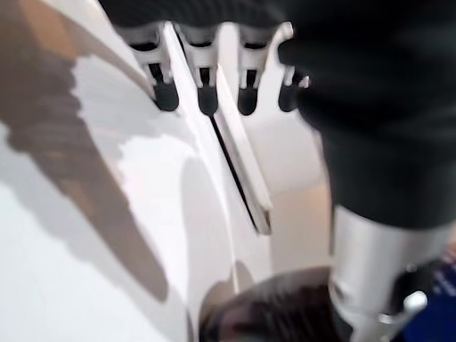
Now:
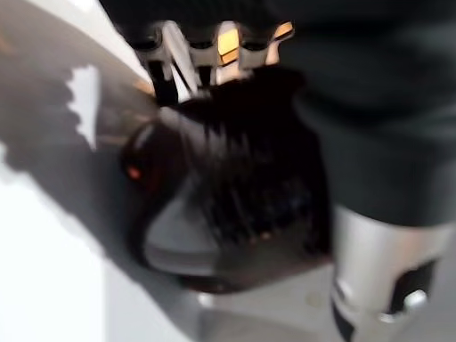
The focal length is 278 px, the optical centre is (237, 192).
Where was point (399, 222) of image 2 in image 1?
on the gripper
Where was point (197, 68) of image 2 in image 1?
on the gripper
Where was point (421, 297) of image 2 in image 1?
on the gripper
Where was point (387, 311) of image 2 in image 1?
on the gripper
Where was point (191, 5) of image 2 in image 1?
on the gripper
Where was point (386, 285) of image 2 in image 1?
on the gripper
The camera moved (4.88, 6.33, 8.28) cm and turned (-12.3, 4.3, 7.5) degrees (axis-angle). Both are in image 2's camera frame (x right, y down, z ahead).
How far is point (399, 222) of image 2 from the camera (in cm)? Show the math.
Same point in image 1: it moves with the camera, so can't triangulate
Depth by eye: about 6.6 cm
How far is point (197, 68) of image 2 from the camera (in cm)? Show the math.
Same point in image 1: it moves with the camera, so can't triangulate
Depth by eye: about 15.7 cm
